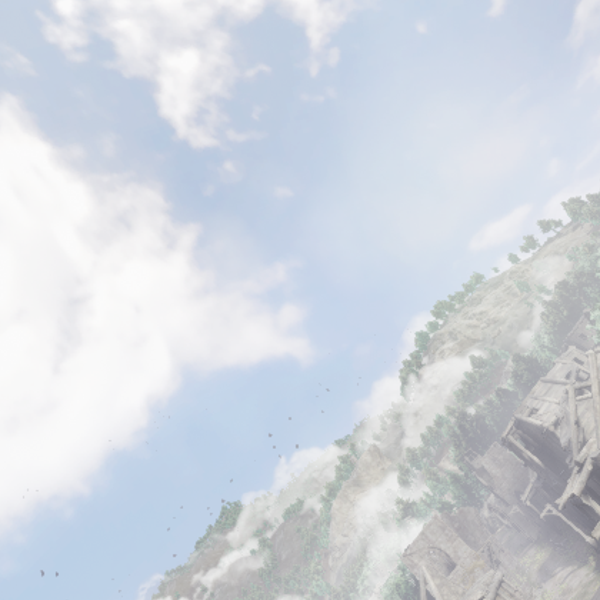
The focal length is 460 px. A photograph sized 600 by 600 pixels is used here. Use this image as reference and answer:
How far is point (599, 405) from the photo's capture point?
2673 centimetres

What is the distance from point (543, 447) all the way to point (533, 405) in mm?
6445

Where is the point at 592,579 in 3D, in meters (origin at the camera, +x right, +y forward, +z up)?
(22.51, 39.24, -21.06)

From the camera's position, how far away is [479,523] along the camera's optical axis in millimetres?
72702

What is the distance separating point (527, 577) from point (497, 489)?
14.4 meters

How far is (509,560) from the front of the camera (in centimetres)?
7006

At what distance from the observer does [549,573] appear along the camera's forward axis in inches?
2087

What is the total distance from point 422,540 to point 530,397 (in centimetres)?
1909

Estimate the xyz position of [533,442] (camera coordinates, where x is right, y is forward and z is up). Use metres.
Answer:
(24.36, 51.04, -14.25)

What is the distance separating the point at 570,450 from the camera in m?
36.7

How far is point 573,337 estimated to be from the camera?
6549 centimetres

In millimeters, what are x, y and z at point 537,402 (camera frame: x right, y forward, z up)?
(22839, 46515, -9294)

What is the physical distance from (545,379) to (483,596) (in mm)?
22957

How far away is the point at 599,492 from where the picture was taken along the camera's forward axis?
3588 cm

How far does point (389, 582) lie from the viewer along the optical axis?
58827mm

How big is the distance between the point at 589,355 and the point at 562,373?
2093 cm

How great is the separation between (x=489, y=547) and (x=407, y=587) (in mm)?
12066

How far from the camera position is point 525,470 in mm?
73492
